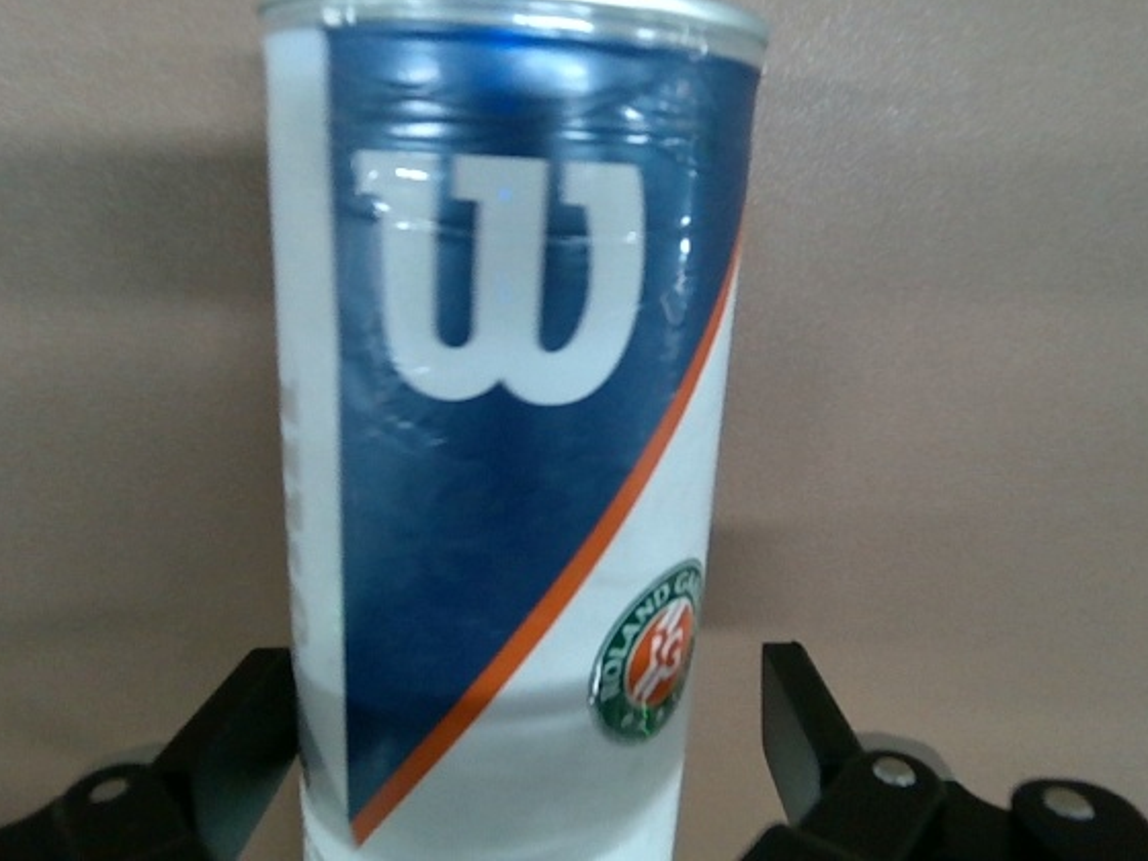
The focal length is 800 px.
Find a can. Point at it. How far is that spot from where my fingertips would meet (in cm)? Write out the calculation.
Where the fingertips would meet: at (530, 661), depth ≈ 16.4 cm
Can: at (507, 152), depth ≈ 9.1 cm
Forward = object depth − fingertip depth = 9.1 − 16.4 = -7.3 cm
Right of the fingertips ≈ 0.2 cm
Down from the fingertips ≈ -8.5 cm
Straight-line distance = √(forward² + right² + down²) = √((-7.3)² + 0.2² + (-8.5)²) = 11.2 cm
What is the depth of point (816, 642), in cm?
19.7
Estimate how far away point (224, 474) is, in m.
0.174
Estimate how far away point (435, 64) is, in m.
0.088
